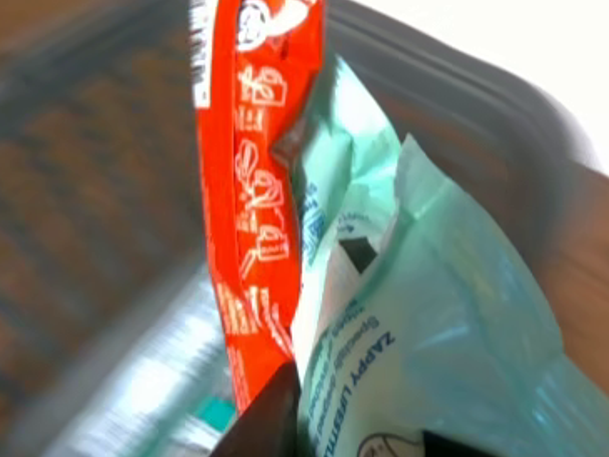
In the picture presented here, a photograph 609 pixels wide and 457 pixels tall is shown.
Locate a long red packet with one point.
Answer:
(256, 150)

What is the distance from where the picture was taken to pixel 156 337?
47.2cm

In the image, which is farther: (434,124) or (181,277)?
(181,277)

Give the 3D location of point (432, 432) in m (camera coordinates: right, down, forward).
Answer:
(0.016, 0.025, 0.067)

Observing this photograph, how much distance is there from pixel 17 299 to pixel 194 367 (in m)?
0.14

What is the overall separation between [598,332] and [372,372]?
1.657ft

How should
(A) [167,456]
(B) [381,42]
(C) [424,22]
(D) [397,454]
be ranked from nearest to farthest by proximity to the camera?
(D) [397,454] < (B) [381,42] < (A) [167,456] < (C) [424,22]

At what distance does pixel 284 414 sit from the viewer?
0.07 meters

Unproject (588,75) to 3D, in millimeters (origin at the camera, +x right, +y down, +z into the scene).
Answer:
(288, -155, 520)

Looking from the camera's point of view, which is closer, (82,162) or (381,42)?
(381,42)

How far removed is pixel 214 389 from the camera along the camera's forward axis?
1.445 feet

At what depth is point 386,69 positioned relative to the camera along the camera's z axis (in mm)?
323

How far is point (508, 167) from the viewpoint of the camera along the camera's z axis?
11.64 inches

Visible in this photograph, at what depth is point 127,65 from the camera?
13.97 inches

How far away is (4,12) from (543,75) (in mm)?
625

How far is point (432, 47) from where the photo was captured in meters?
0.31

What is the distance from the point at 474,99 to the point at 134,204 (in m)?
0.26

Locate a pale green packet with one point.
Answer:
(429,316)

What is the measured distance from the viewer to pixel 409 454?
62 mm
